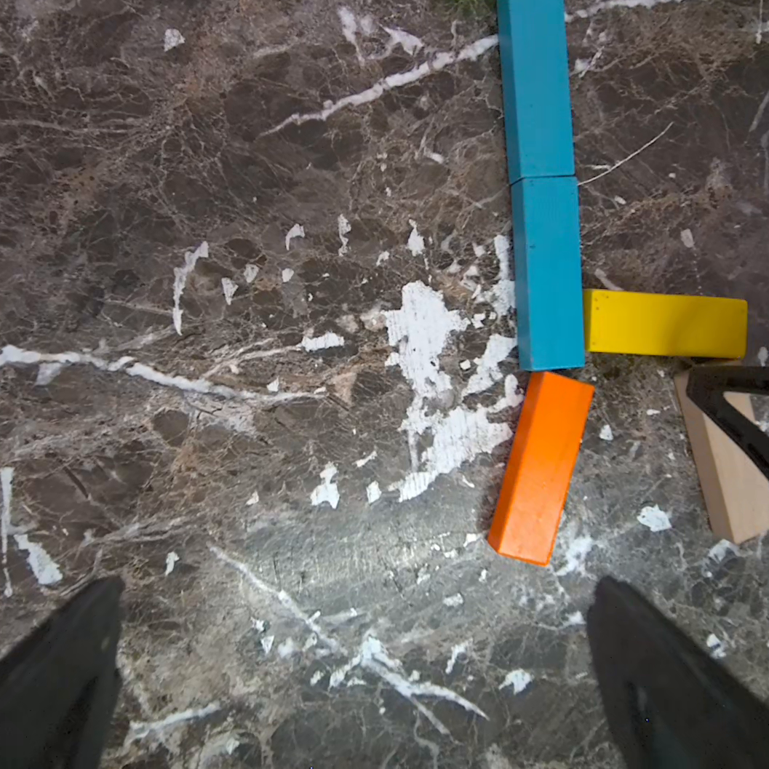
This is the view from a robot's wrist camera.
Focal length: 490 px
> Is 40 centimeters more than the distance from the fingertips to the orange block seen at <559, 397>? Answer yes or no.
yes
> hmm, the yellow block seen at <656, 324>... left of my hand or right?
right
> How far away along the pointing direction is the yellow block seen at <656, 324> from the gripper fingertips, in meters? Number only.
0.164
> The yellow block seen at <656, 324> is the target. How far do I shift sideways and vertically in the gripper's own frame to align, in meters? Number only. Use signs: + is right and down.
0.155, 0.022
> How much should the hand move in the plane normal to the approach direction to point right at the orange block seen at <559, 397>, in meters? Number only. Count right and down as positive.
0.103, 0.052
